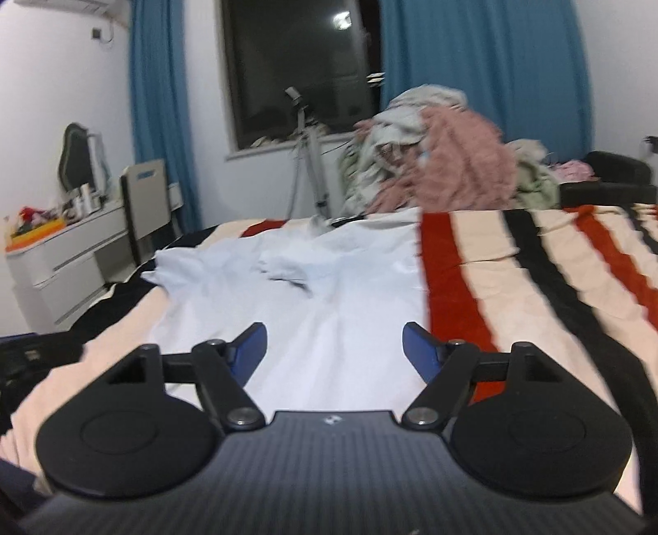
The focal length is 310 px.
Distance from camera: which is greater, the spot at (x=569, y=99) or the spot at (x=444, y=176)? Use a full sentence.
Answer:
Of the spot at (x=569, y=99) and the spot at (x=444, y=176), the more remote from the camera is the spot at (x=569, y=99).
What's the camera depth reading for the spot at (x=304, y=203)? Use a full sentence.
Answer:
Along the camera's viewing axis, the spot at (x=304, y=203) is 5.8 feet out.
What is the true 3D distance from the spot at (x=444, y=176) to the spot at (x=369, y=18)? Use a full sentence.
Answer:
Going straight from the spot at (x=444, y=176) to the spot at (x=369, y=18) covers 4.3 feet.
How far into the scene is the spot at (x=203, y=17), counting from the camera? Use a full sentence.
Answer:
From the look of it, the spot at (x=203, y=17) is 5.0 feet from the camera.
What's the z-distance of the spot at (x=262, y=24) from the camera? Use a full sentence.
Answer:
In camera coordinates, the spot at (x=262, y=24) has a depth of 5.2 feet.
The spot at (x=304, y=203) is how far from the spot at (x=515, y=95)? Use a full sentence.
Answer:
In the real scene, the spot at (x=515, y=95) and the spot at (x=304, y=203) are separated by 4.8 feet, point to point.
